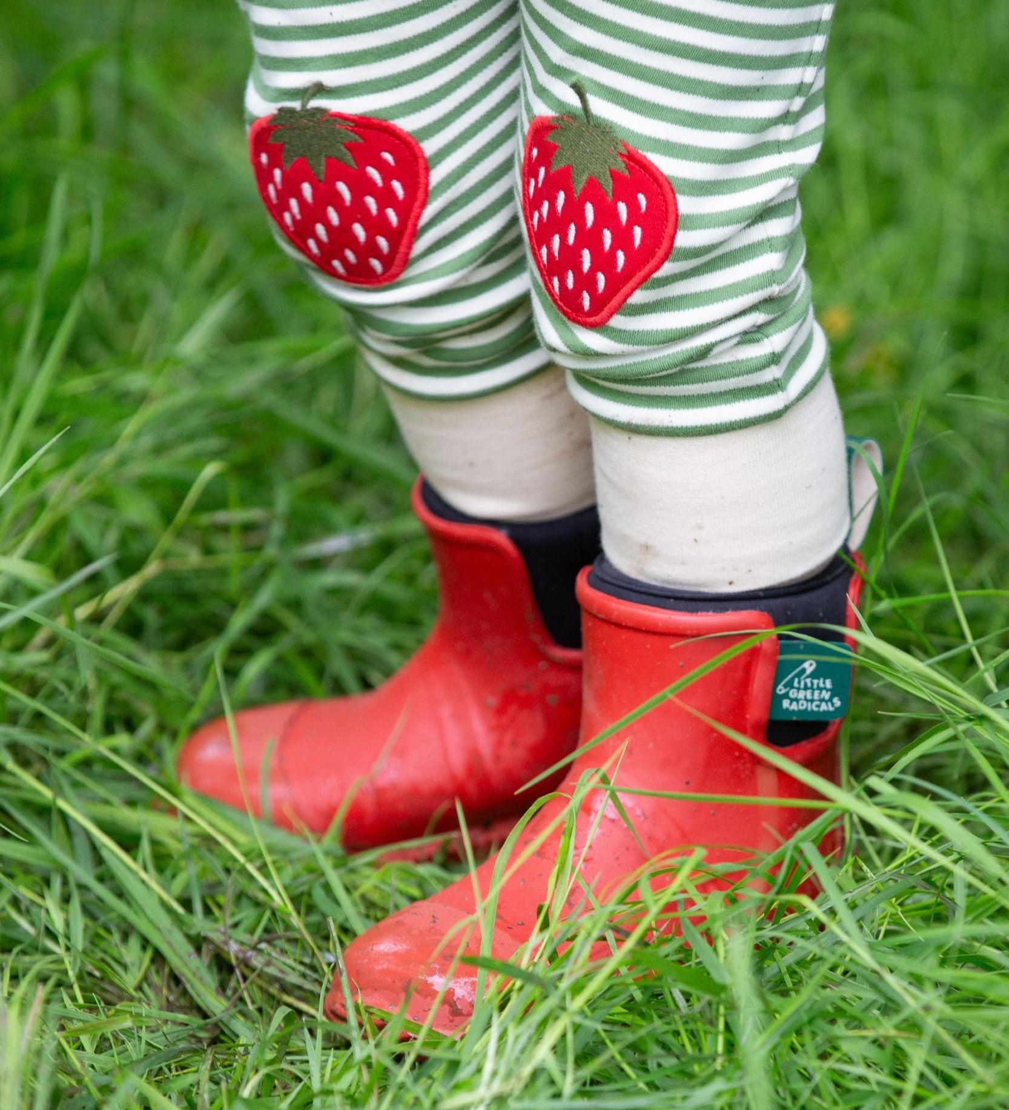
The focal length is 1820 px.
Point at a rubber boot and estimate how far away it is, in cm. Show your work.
Location: (645, 763)
Opposite edges: (330, 1016), (858, 576)
Apparent size = sqrt((858 - 330)^2 + (1016 - 576)^2) = 687 px
Physical size ≈ 20.0 cm
Distance from the camera = focal length * physical size / apparent size = 1820 * 20.0 / 687 = 53.0 cm
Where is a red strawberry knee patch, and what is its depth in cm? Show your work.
Location: (593, 213)
Opposite edges: (573, 85), (613, 313)
Apparent size = sqrt((613 - 573)^2 + (313 - 85)^2) = 231 px
Physical size ≈ 6.1 cm
Distance from the camera = focal length * physical size / apparent size = 1820 * 6.1 / 231 = 48.1 cm
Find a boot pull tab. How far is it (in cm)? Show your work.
Location: (862, 485)
Opposite edges: (857, 549), (866, 438)
Apparent size = sqrt((866 - 857)^2 + (549 - 438)^2) = 111 px
Physical size ≈ 3.5 cm
Distance from the camera = focal length * physical size / apparent size = 1820 * 3.5 / 111 = 57.4 cm
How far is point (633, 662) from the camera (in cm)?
53.2
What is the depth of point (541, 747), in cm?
61.9
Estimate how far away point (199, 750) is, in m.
0.634
